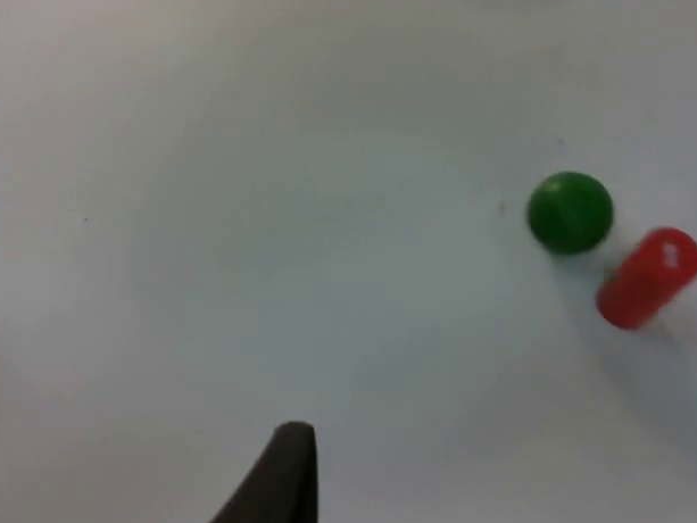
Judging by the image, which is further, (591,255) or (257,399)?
(591,255)

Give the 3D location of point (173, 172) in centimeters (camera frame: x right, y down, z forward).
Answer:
(-10.3, -5.3, 41.1)

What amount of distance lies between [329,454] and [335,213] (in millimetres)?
138

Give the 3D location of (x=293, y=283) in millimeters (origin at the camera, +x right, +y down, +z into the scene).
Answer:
(-30, 12, 381)

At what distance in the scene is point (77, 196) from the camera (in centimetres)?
40.2

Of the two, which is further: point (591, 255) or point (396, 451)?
point (591, 255)

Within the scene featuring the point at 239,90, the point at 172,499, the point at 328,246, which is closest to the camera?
the point at 172,499

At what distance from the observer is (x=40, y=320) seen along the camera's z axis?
0.367m

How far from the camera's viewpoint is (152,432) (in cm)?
34.2

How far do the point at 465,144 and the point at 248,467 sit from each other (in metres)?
0.227

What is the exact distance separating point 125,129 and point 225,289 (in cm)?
12.5

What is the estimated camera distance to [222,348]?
0.363 metres

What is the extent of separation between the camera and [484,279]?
384 mm

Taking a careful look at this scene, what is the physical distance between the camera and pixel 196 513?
32.6 centimetres

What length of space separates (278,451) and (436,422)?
0.846ft

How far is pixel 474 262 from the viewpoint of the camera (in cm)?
38.9

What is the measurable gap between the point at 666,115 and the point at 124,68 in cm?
34.0

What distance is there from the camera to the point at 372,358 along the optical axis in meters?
0.362

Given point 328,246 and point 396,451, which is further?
point 328,246

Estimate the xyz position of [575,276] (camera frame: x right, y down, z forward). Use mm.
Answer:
(126, 9, 386)

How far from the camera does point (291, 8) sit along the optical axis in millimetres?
471

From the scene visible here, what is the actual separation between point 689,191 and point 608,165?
0.048m

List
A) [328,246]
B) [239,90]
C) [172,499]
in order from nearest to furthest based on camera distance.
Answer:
[172,499]
[328,246]
[239,90]
